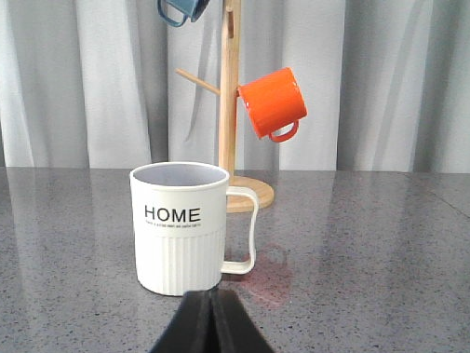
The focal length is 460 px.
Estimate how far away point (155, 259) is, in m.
0.370
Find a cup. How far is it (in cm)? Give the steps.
Location: (274, 102)
Opposite edges: (249, 119), (301, 97)
Size in pixels = sqrt((301 - 249)^2 + (119 - 97)^2) = 56 px
True size: about 6.8 cm
Distance = focal length * true size / size in pixels = 460 * 6.8 / 56 = 55.9 cm
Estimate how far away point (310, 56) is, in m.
0.691
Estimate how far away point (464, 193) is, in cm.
65.9
